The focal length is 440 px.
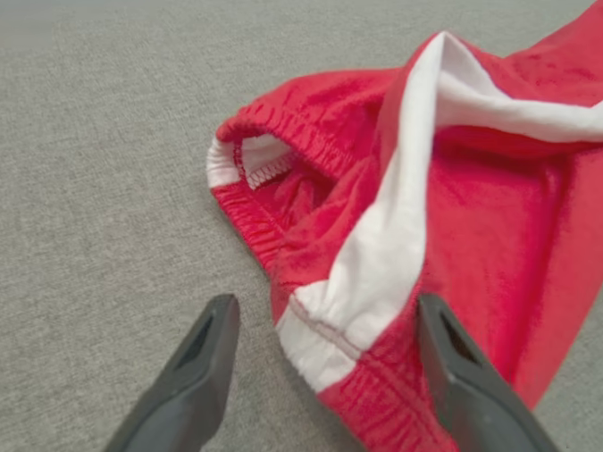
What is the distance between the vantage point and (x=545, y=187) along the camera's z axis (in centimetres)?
15.5

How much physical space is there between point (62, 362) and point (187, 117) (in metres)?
0.126

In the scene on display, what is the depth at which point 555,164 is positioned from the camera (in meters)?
0.157

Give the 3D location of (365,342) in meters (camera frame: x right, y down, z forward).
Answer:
(0.015, 0.027, 0.097)

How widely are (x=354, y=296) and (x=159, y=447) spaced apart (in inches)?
2.04

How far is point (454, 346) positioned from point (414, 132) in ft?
0.186

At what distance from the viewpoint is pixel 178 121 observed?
21.4 cm

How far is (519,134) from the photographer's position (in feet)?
0.490

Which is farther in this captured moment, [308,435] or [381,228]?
[308,435]

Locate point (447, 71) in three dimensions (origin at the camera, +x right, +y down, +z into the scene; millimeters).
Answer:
(45, -48, 137)

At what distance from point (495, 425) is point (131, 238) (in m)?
0.140

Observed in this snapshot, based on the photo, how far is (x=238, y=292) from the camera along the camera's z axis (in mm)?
153

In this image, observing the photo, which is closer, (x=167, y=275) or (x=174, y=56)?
(x=167, y=275)

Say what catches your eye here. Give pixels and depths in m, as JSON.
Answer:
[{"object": "red shorts", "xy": [526, 202], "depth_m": 0.154}]

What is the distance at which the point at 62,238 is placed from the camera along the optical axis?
163mm

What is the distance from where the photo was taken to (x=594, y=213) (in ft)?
0.464

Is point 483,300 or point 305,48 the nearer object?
point 483,300

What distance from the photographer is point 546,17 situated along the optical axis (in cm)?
36.6
